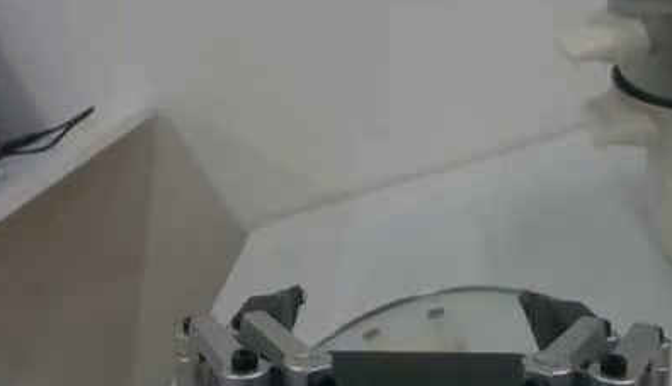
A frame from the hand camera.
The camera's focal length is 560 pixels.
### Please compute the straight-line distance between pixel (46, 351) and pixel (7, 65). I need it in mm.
449 millimeters

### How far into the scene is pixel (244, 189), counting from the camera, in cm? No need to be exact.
78 centimeters

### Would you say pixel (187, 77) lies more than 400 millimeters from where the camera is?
yes

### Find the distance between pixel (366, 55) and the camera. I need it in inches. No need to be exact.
27 inches

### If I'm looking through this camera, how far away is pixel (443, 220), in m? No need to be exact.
0.61 meters

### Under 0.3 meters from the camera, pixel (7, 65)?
no

